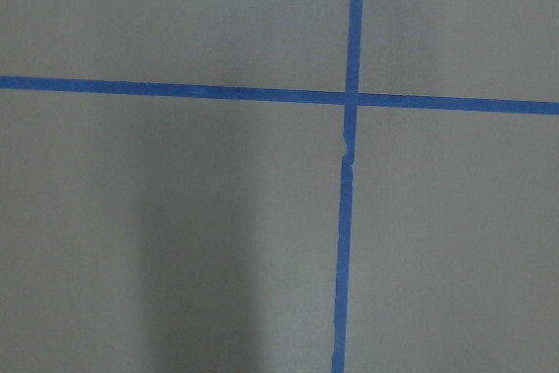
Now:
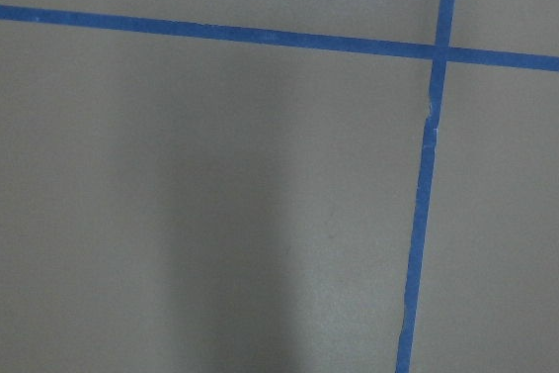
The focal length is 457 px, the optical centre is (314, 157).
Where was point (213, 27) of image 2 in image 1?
[149, 84]
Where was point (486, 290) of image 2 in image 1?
[407, 308]
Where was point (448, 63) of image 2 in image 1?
[358, 107]
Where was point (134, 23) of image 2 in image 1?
[77, 84]
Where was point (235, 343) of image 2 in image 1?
out of view
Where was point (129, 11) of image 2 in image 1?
[72, 73]
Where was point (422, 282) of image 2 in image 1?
[349, 305]
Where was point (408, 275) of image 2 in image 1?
[336, 299]
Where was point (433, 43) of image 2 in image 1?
[344, 90]
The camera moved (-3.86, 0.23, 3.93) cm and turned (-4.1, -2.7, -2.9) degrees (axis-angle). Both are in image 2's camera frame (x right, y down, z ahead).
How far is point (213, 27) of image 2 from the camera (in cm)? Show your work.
In image 1: (149, 84)
Lens distortion: small
Corrected for the turn = (149, 84) rotated by (4.1, 2.7, 2.9) degrees = (175, 44)
Disparity in x = 175 - 213 = -38 px
Pixels from centre = 175 - 314 = -139 px
Depth = (focal length × move right - pixels from centre × move ahead) / disparity = (457 × (-3.86) - (-139) × 3.93) / (-38) = (-1764.02 - (-546.27)) / (-38) = -1217.75 / (-38) = 32.0 cm
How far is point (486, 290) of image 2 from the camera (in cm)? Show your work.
In image 1: (407, 308)
Lens distortion: small
Corrected for the turn = (407, 308) rotated by (4.1, 2.7, 2.9) degrees = (421, 279)
Disparity in x = 421 - 486 = -65 px
Pixels from centre = 421 - 314 = 107 px
Depth = (focal length × move right - pixels from centre × move ahead) / disparity = (457 × (-3.86) - 107 × 3.93) / (-65) = (-1764.02 - 420.51) / (-65) = -2184.53 / (-65) = 33.6 cm
